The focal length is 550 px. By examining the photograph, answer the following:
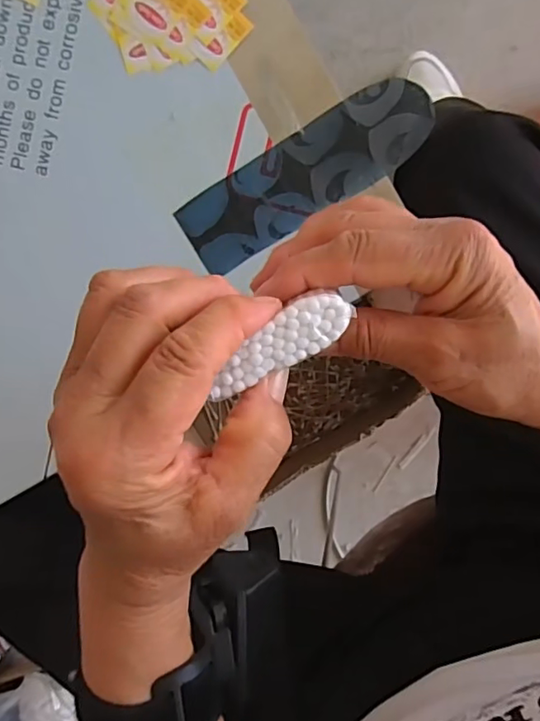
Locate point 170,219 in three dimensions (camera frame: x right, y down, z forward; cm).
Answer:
(-7.4, -10.5, 41.0)

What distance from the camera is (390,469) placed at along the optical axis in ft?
2.780

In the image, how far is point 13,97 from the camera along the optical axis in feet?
1.393

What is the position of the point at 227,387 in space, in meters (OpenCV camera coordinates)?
(-0.015, 0.010, 0.197)

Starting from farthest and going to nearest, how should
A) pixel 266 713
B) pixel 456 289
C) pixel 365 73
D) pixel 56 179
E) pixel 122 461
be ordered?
1. pixel 365 73
2. pixel 56 179
3. pixel 266 713
4. pixel 456 289
5. pixel 122 461

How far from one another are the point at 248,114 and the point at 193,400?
0.964 feet

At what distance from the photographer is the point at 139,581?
202 mm

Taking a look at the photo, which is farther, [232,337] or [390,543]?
[390,543]

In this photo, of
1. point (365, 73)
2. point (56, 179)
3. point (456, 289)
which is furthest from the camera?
point (365, 73)

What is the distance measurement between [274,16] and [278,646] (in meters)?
0.433

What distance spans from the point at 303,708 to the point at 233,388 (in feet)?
0.788

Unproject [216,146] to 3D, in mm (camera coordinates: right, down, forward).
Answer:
(-39, -156, 402)

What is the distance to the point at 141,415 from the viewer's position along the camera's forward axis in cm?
16.9

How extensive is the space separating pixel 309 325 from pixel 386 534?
302 mm

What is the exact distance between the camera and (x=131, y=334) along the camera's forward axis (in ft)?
0.589

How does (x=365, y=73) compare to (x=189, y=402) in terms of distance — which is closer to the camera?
(x=189, y=402)

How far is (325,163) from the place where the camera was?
391 mm

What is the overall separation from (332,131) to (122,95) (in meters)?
0.158

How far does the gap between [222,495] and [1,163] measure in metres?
0.368

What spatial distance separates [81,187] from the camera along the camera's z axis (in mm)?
419

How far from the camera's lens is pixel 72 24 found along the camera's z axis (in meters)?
0.412

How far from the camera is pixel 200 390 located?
174 millimetres

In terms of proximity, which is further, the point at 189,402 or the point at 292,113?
the point at 292,113
